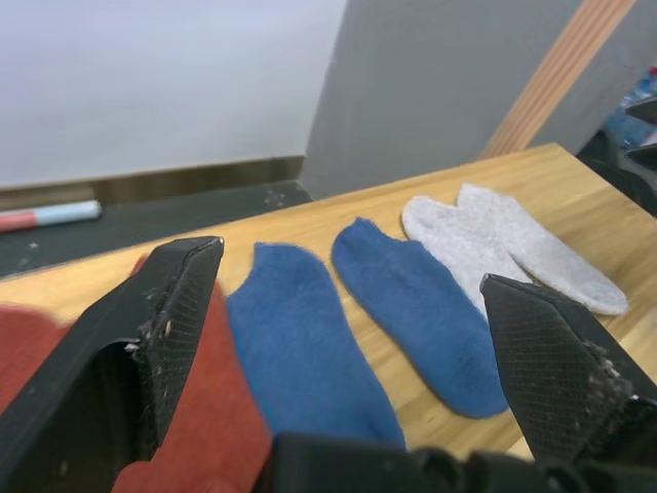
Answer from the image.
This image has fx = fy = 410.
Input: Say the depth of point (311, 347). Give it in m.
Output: About 0.206m
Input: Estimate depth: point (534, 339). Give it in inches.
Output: About 3.3in
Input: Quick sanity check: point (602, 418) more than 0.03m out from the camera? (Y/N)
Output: Y
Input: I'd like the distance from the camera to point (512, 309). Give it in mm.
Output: About 93mm
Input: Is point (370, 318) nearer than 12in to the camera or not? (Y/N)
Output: Y
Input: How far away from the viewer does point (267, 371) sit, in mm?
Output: About 194mm
